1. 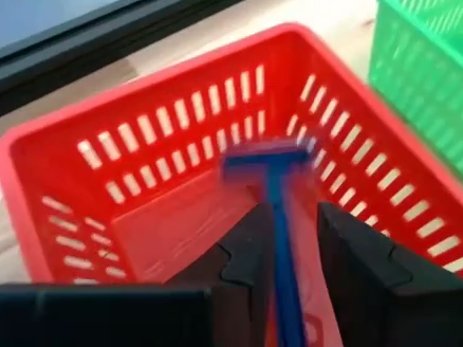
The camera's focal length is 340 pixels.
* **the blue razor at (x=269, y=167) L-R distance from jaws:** 1 centimetre to the left
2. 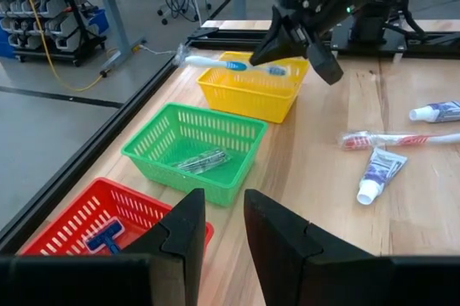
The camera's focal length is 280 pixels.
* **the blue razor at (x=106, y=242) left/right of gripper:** Left
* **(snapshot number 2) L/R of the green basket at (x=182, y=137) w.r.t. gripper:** Left
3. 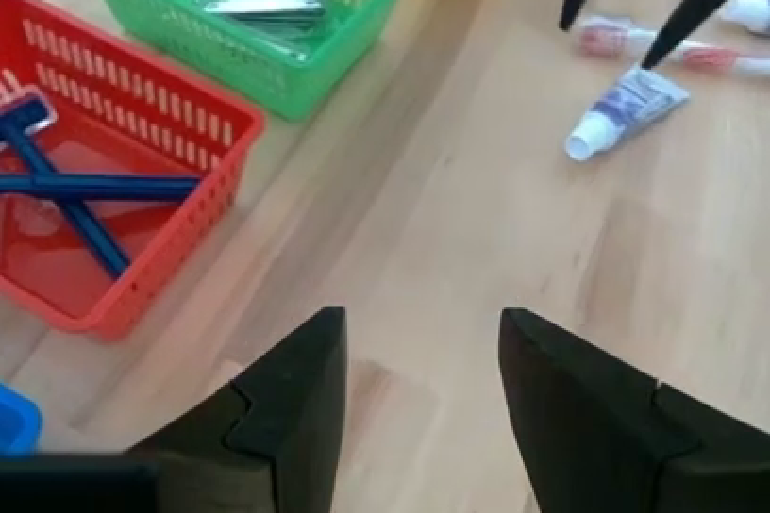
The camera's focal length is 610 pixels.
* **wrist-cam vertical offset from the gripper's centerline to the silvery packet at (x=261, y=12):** 6 centimetres up
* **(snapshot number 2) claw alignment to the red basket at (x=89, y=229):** 13 centimetres to the left, 13 centimetres down
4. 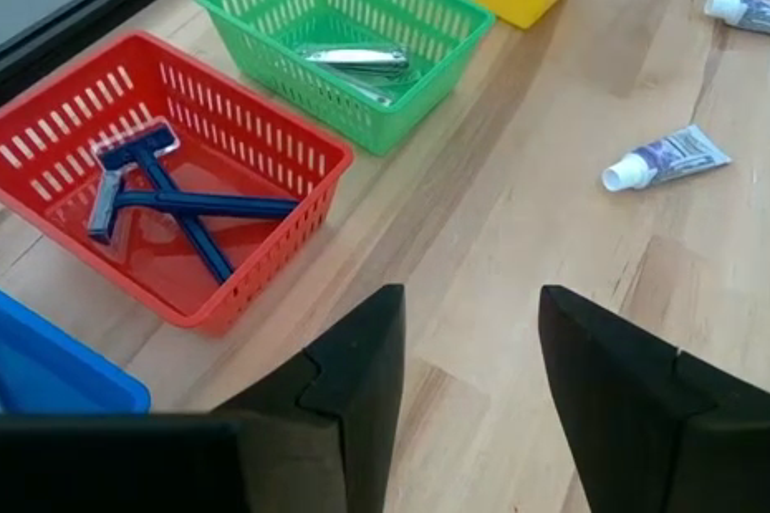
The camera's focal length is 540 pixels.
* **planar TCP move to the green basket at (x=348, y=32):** 7 centimetres to the left, 5 centimetres up
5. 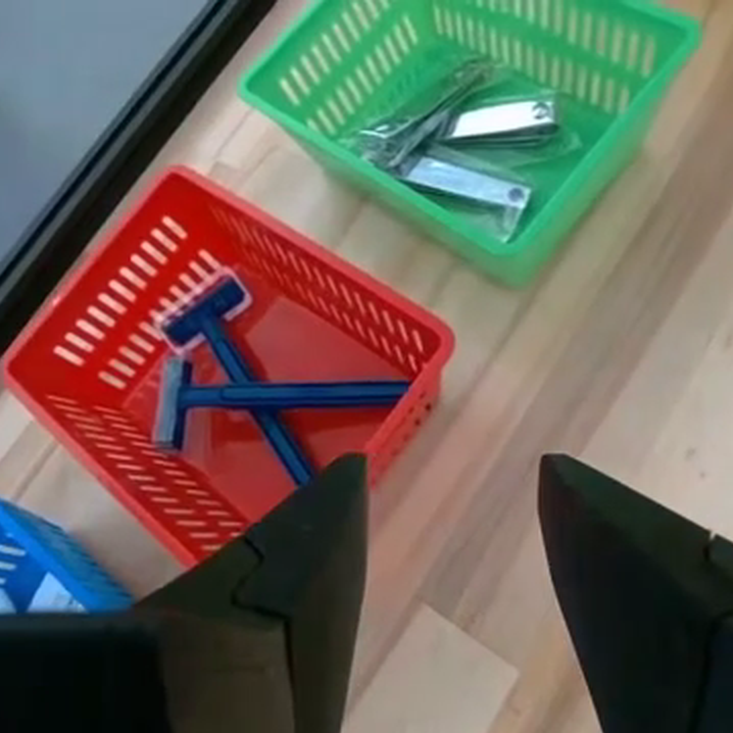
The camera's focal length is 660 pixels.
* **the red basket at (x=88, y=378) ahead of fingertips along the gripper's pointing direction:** 17 centimetres
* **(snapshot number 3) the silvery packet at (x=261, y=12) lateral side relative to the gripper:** Left
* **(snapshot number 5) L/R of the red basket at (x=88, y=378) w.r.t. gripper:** Left
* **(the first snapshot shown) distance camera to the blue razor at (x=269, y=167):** 15 centimetres
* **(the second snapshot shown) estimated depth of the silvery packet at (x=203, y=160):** 37 centimetres
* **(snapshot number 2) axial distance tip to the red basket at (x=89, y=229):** 16 centimetres
